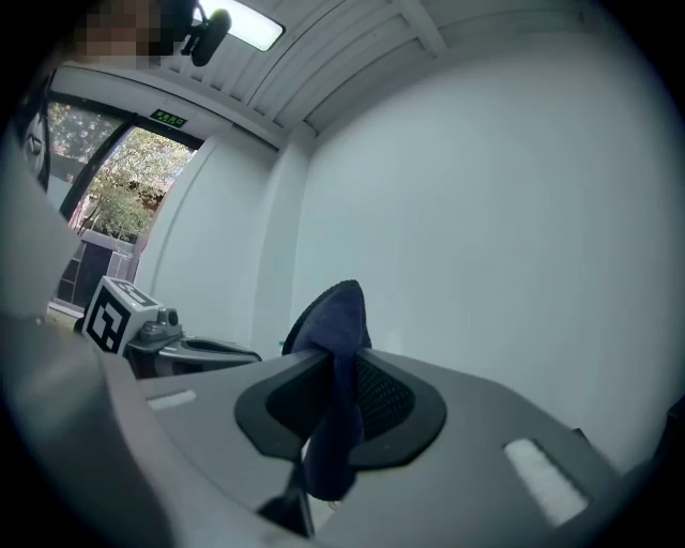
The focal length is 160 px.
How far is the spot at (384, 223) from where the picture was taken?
Roughly 540 mm from the viewpoint.
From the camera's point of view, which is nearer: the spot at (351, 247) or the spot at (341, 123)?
The spot at (351, 247) is closer to the camera.
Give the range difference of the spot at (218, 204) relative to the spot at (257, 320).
The spot at (218, 204) is farther by 240 mm.
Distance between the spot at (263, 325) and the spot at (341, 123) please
That's roughly 1525 mm.
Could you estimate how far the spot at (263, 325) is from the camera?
Maybe 677 mm.
